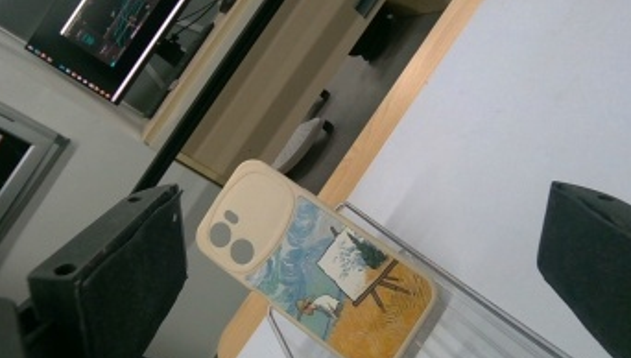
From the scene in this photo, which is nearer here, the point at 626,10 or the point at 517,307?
the point at 517,307

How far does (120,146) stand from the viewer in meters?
1.244

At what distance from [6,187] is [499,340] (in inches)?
54.01

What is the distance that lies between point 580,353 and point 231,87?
1.296 m

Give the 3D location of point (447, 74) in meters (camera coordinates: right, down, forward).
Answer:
(0.133, -0.106, 0.402)

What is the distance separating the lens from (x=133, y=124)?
4.874ft

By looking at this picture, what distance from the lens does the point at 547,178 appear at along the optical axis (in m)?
0.258

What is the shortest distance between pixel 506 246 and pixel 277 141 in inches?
50.27

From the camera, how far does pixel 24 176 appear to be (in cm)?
116.8

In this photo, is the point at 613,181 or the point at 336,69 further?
the point at 336,69

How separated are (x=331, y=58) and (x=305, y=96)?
0.569 feet

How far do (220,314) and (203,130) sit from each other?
691 millimetres

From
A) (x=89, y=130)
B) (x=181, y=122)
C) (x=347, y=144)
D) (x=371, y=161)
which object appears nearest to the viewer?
(x=371, y=161)

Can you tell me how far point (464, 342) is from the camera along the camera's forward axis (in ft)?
0.788

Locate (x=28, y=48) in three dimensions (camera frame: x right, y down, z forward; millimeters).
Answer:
(-1033, -469, 1432)

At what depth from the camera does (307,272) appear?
0.276 m

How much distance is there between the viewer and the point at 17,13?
153.1 centimetres

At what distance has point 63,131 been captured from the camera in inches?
46.39

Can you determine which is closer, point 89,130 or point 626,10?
point 626,10

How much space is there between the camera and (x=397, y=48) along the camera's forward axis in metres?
1.900

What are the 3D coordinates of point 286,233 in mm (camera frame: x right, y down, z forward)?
(-20, 38, 283)

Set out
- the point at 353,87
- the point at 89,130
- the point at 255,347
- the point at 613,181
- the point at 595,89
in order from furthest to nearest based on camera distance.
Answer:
the point at 353,87, the point at 89,130, the point at 255,347, the point at 595,89, the point at 613,181

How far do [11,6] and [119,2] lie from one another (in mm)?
429
